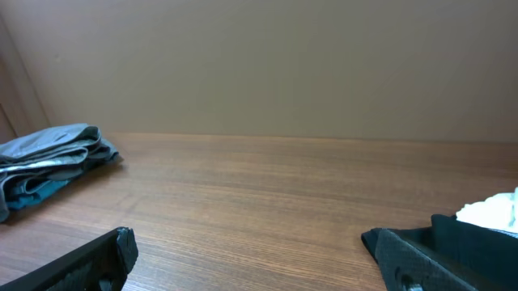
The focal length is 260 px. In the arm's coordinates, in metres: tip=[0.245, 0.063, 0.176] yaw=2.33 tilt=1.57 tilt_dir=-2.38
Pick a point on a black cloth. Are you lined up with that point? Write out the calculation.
Black cloth: at (482, 249)
Going straight down, the gripper lands: below the image
Gap right in the image ~ 0.219 m
Gap up in the image ~ 0.132 m
Image right, in the arm's axes = (cos(yaw), sin(yaw)) = (cos(2.33), sin(2.33)) = (-0.688, 0.725)
Image up, in the arm's axes = (-sin(yaw), cos(yaw)) = (-0.725, -0.688)
Move = gap right * image right + gap up * image up = 0.219 * (-0.688, 0.725) + 0.132 * (-0.725, -0.688) = (-0.246, 0.068) m
Target = tip + move = (0.245, 0.063) + (-0.246, 0.068) = (-0.001, 0.131) m
Distance to move = sqrt((-0.246)**2 + 0.068**2) = 0.255 m
Lined up (within 0.02 m)? 0.255 >= 0.02, so no
